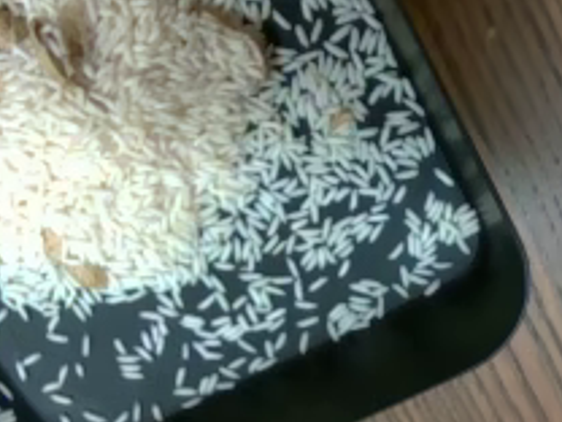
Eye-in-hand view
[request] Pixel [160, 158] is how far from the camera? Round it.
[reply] 25 centimetres
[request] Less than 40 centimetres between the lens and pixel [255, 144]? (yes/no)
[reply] Yes
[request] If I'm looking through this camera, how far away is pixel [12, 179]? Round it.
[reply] 26 centimetres
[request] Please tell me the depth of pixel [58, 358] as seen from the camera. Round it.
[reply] 28 centimetres
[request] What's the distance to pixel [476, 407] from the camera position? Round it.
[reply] 26 centimetres
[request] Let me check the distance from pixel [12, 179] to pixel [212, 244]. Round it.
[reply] 5 centimetres
